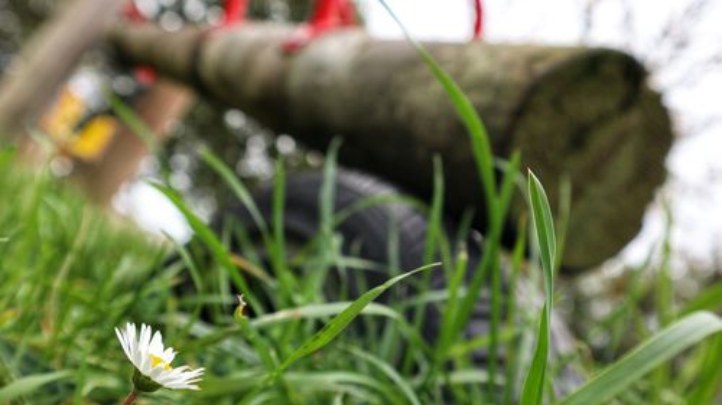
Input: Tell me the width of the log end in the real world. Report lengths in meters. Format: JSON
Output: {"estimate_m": 0.21}
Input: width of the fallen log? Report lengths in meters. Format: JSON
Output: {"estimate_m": 0.20}
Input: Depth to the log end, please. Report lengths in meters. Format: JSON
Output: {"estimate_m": 1.59}
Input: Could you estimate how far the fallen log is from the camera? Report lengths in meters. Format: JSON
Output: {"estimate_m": 1.61}
